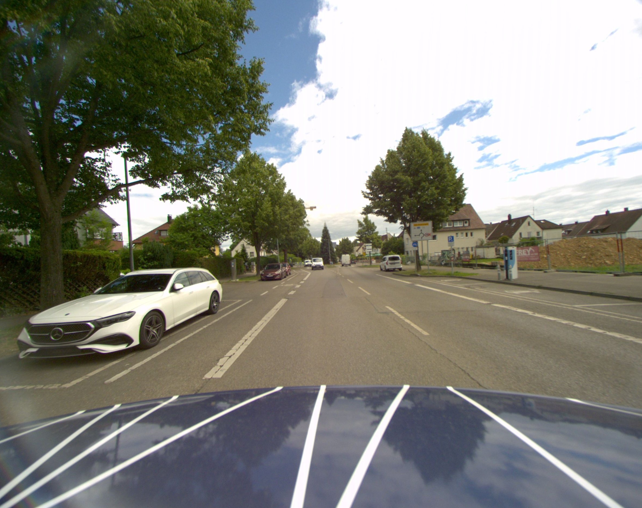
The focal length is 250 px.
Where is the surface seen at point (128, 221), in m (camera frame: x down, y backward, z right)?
(-1.27, -9.75, -7.52)

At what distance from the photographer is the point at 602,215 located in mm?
57656

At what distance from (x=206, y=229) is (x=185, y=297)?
16863 mm

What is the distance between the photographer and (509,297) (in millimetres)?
9016

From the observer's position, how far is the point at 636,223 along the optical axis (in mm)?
50078

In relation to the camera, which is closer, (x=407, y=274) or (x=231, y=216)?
(x=407, y=274)

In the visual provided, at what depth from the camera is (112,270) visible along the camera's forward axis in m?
11.7

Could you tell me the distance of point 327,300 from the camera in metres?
9.98

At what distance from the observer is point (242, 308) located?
9.02 m

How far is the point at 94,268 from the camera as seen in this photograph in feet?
35.7

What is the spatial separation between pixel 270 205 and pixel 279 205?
6.30 ft

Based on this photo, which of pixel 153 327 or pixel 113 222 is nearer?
pixel 153 327

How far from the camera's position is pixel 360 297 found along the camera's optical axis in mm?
10311

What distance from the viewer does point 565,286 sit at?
10053 mm

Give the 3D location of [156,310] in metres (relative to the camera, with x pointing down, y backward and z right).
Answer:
(1.14, -4.95, -3.30)

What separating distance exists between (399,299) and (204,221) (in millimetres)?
18438

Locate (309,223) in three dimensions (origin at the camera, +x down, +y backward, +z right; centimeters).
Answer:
(-642, -5249, -232)

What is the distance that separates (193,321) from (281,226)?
18.6m

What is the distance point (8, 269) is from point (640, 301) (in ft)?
62.9

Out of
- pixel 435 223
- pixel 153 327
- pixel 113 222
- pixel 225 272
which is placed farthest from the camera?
pixel 113 222

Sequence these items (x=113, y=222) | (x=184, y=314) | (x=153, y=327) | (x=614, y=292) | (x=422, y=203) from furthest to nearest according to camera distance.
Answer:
(x=113, y=222), (x=422, y=203), (x=614, y=292), (x=184, y=314), (x=153, y=327)

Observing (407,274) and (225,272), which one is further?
(225,272)

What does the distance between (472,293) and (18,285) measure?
16.5 metres
